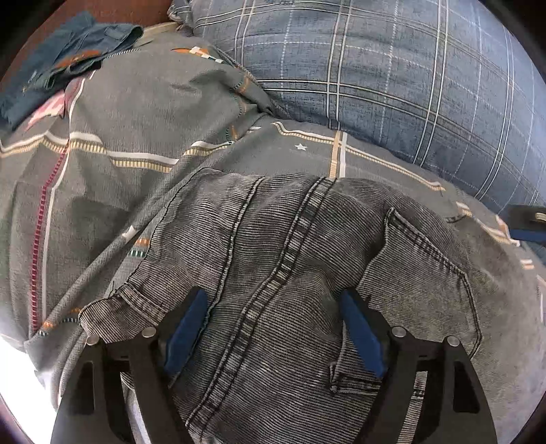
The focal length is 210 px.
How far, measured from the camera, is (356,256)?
10.5cm

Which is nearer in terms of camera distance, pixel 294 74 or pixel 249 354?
pixel 249 354

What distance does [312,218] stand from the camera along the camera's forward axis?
0.347 ft

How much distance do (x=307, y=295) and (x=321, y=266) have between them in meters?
0.017

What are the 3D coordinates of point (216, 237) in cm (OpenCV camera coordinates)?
(-3.0, 0.3, 11.3)

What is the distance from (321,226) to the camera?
0.346 ft

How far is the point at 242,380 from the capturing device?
0.251ft

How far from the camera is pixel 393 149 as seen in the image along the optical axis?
0.881ft

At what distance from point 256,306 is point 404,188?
218 mm

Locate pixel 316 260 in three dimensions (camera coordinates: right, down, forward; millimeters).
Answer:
(23, 14, 103)

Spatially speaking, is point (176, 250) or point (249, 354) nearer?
point (249, 354)

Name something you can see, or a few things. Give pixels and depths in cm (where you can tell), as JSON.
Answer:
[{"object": "pants", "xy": [290, 290], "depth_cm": 9.6}, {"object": "big pillow", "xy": [392, 68]}, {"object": "bedsheet", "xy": [136, 143], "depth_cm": 15.3}]

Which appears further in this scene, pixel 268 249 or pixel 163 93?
pixel 163 93

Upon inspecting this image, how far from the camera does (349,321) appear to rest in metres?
0.086

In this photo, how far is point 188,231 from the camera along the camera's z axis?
0.117m

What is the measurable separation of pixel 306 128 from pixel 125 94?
0.790ft

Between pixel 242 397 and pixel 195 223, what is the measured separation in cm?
9.7

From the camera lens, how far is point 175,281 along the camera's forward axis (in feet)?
0.344
